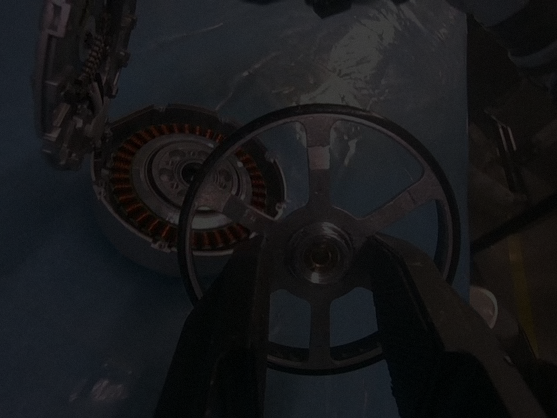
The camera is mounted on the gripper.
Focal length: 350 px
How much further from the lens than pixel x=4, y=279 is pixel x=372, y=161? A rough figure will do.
15 cm

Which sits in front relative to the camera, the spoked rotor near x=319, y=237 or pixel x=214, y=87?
the spoked rotor near x=319, y=237

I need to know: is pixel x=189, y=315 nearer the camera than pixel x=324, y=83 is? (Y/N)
Y

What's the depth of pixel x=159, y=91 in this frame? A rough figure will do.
24 cm

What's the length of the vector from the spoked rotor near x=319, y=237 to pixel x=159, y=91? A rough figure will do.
20 cm

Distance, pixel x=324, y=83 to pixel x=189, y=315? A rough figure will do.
32 cm

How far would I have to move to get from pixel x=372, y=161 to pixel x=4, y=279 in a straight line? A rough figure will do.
25 cm

